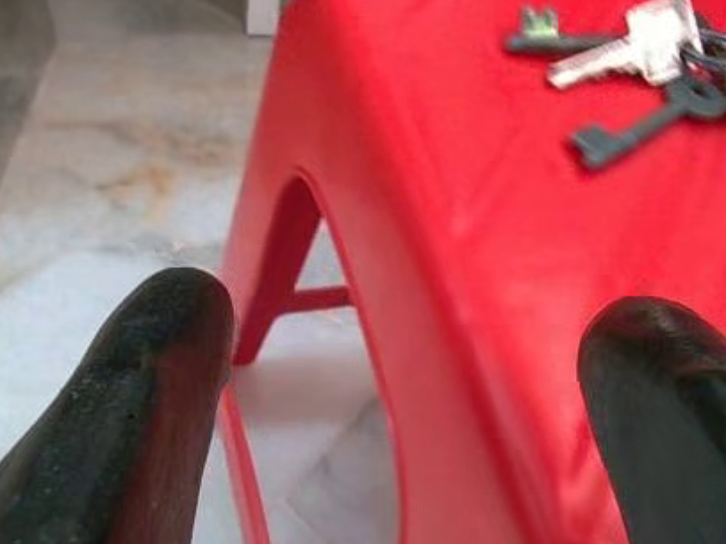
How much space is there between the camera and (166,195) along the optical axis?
76.0cm

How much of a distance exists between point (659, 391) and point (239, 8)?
3.138ft

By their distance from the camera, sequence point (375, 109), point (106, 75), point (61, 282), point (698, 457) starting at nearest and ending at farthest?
1. point (698, 457)
2. point (375, 109)
3. point (61, 282)
4. point (106, 75)

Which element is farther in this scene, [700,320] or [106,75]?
[106,75]

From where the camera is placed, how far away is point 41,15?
873 mm

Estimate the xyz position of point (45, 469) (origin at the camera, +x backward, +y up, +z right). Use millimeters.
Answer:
(-59, -17, -27)

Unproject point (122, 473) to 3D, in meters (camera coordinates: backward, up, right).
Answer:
(-0.060, -0.017, -0.020)

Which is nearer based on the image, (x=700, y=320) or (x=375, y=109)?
(x=700, y=320)

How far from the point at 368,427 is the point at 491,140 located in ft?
1.50

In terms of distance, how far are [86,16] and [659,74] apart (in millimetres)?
815

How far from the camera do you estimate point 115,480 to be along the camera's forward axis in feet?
0.19

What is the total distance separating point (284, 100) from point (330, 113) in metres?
0.06

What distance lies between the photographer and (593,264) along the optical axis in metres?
0.20

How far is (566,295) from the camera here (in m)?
0.19

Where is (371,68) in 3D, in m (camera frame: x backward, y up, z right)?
(-0.235, 0.065, 0.002)

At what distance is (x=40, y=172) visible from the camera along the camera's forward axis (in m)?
0.75

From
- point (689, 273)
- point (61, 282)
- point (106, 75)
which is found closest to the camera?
point (689, 273)

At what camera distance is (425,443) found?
204mm

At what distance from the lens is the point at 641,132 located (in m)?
0.23

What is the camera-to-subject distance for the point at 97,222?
72.4 cm

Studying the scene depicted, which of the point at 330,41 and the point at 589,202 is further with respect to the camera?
the point at 330,41

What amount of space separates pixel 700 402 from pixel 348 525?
21.98 inches

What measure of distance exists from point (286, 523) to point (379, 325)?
409 millimetres
